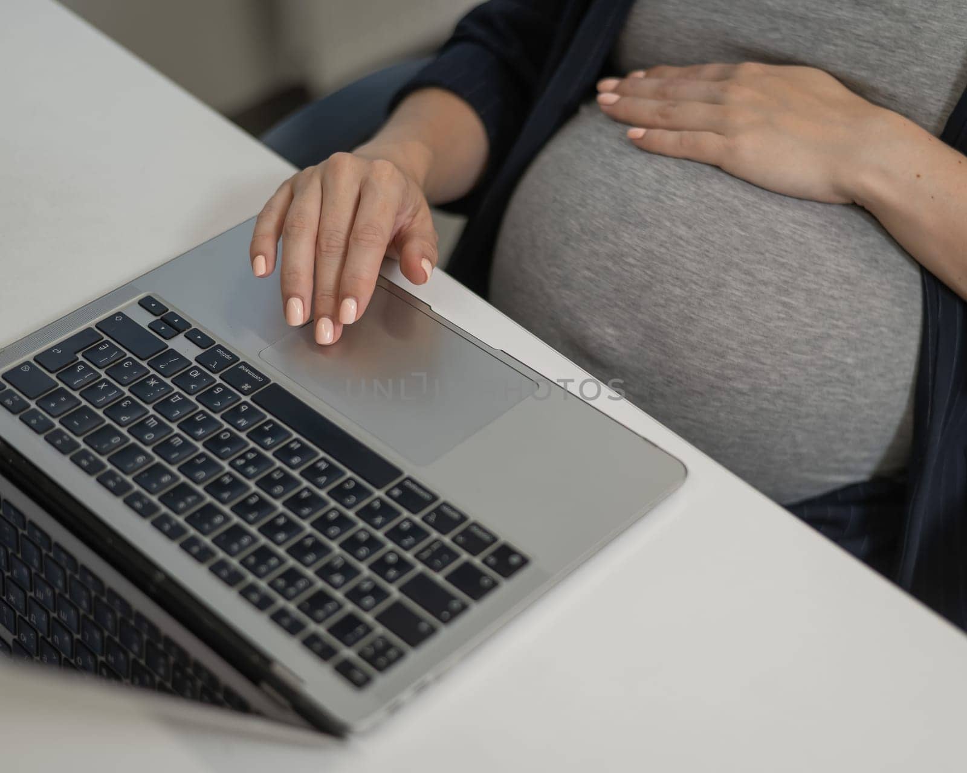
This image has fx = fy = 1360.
Tell me the distance from the viewpoint to the black keyboard key seen at (x=325, y=436). (Unit: cm) Digits only. Answer: 67.8
